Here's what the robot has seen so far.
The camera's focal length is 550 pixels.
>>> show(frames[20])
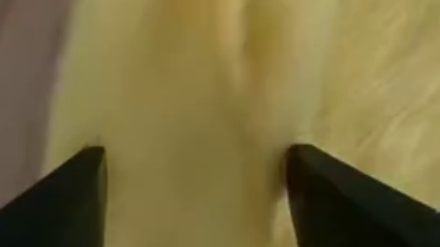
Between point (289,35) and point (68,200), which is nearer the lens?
point (68,200)
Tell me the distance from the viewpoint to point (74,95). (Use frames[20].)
approximately 151 millimetres
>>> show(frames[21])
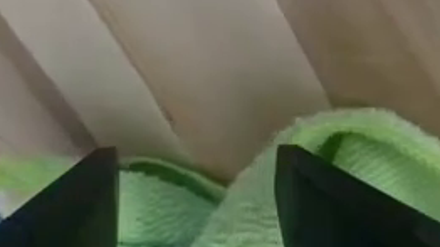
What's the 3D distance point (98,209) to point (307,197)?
approximately 33 millimetres
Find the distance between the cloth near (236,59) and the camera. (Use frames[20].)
approximately 144 millimetres
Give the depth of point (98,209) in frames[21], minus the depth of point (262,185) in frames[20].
-60 millimetres
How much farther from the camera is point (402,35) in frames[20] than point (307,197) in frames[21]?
50 millimetres
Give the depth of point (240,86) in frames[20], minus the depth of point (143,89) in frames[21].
-22 millimetres
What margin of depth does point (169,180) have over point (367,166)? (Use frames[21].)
approximately 53 millimetres
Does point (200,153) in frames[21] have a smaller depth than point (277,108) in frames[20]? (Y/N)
N
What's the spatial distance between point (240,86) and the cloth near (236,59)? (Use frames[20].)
approximately 7 millimetres
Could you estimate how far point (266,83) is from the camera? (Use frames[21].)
approximately 148 millimetres
